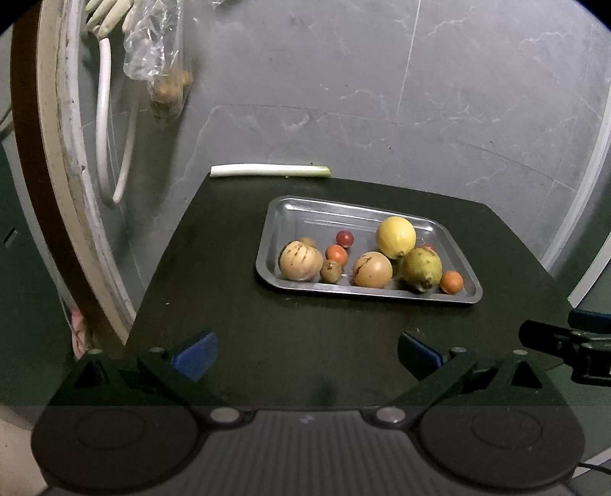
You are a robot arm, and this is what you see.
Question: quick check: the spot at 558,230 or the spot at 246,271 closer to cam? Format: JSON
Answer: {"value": "spot at 246,271"}

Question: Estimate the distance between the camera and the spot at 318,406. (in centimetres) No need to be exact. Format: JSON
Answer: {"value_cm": 24}

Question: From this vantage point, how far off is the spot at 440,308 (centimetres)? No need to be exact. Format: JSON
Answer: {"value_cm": 35}

